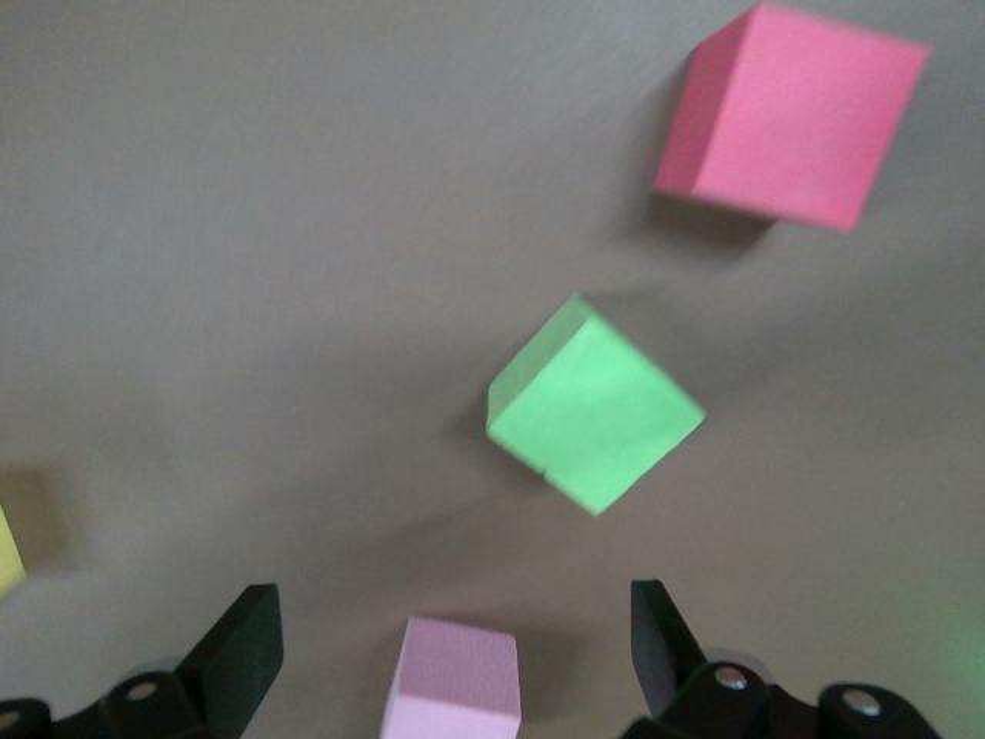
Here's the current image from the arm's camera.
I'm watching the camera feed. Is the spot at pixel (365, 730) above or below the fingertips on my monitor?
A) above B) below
B
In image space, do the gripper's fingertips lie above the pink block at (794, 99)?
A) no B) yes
A
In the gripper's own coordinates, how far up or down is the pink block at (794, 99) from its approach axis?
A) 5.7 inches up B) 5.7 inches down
A
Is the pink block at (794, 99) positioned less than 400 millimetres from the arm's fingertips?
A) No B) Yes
B
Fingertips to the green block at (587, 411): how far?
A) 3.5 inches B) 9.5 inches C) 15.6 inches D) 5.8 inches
A
